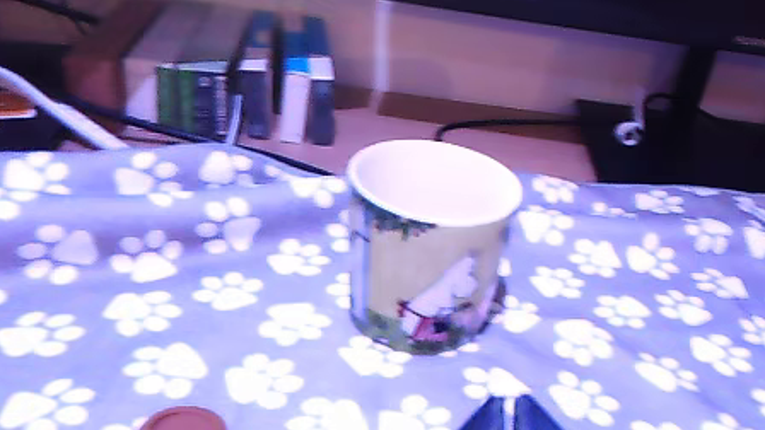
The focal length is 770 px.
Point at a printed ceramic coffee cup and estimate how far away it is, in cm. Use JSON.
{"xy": [400, 234], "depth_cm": 33.8}
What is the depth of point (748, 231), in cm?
50.8
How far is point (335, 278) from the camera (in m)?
0.419
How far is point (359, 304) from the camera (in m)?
0.375
